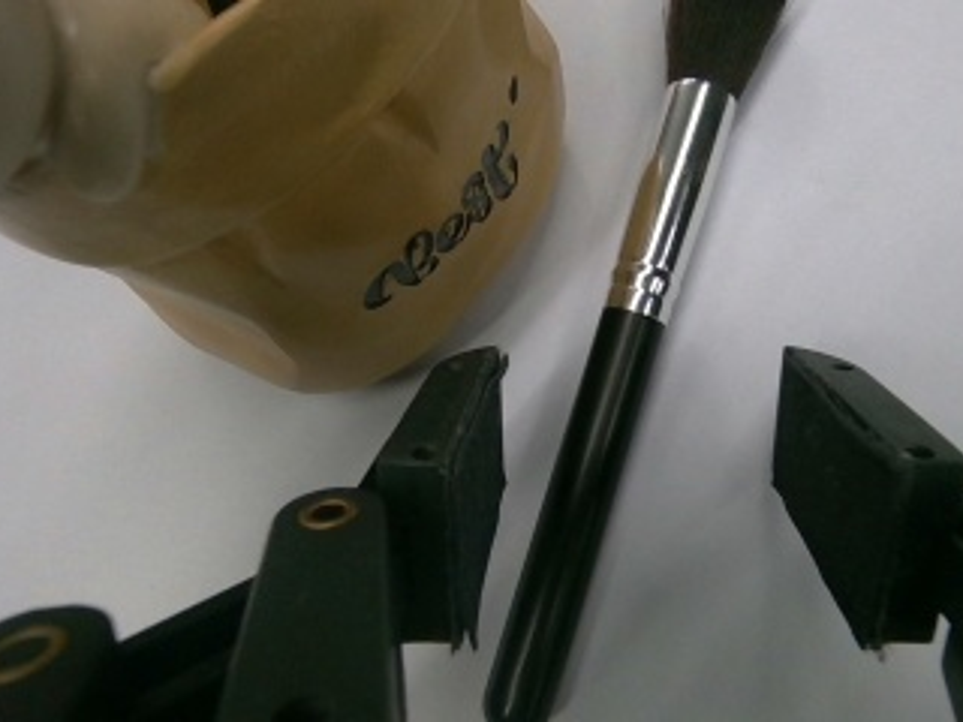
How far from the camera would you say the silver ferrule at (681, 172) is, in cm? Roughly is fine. ~12cm.
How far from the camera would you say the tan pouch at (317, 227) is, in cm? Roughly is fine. ~8cm.
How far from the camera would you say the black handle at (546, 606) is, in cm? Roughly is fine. ~11cm.
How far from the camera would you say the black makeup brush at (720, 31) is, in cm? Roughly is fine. ~12cm.
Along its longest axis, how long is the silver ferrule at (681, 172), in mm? ~44mm.
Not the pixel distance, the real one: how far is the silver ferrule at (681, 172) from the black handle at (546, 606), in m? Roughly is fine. ~0.08m.
